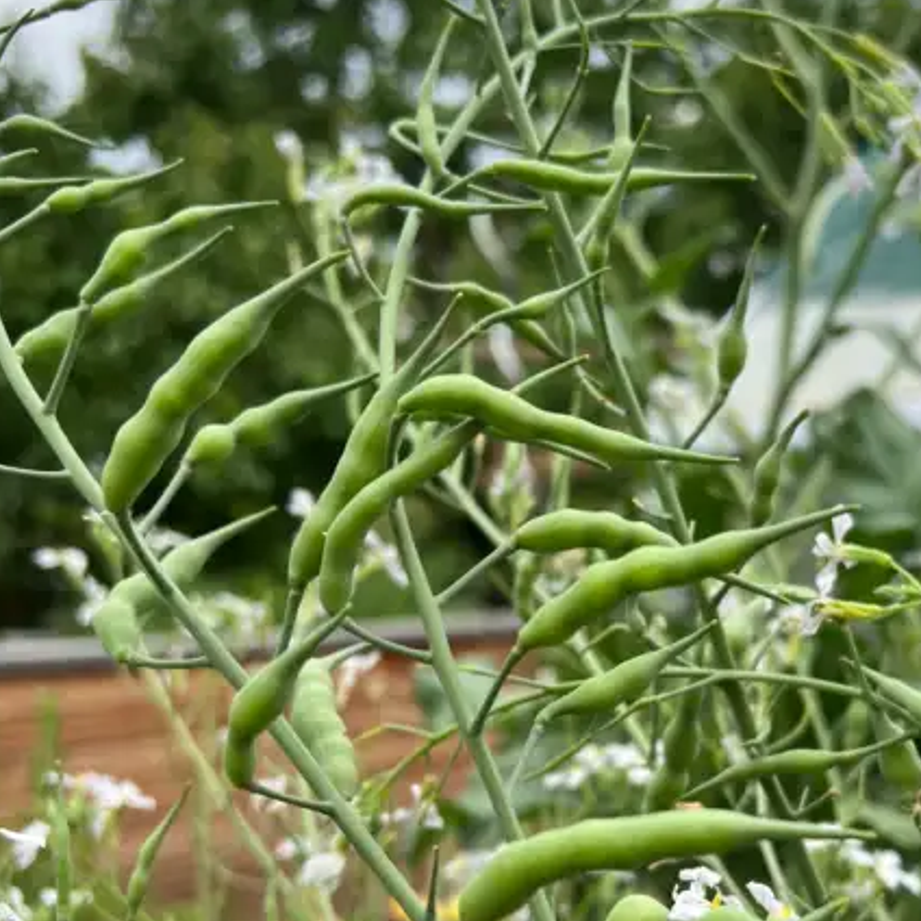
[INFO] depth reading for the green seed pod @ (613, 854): 388 mm
